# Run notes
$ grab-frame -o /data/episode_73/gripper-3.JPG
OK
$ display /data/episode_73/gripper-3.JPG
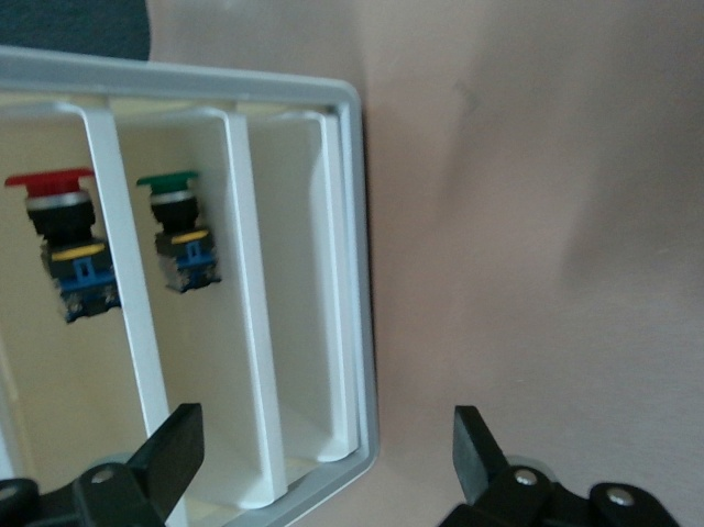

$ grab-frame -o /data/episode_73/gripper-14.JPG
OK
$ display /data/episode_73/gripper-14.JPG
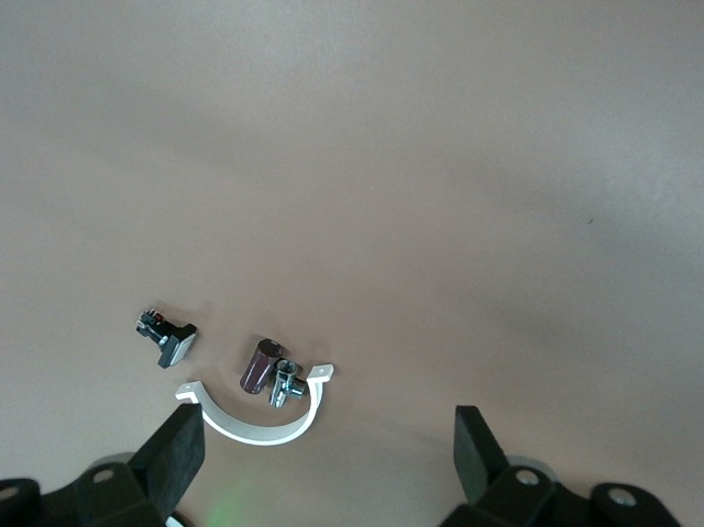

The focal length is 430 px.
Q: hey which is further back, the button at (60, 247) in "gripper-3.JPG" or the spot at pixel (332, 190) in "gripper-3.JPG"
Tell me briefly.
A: That's the spot at pixel (332, 190) in "gripper-3.JPG".
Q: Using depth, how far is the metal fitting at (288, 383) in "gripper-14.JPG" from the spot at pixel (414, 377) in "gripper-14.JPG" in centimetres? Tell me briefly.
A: Roughly 14.6 cm.
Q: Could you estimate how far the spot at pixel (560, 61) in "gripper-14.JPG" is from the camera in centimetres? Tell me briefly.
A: It's about 34.6 cm away.
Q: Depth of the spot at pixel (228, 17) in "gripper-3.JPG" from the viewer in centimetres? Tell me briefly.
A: Looks like 39.0 cm.
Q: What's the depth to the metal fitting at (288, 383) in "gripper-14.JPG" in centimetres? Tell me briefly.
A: About 48.9 cm.
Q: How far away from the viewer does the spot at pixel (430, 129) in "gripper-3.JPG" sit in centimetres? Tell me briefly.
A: The spot at pixel (430, 129) in "gripper-3.JPG" sits about 24.5 cm away.
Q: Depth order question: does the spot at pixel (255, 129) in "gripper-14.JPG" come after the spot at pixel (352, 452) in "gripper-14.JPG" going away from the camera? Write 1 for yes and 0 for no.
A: 0
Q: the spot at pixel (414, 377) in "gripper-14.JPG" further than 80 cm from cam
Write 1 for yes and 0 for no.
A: 0
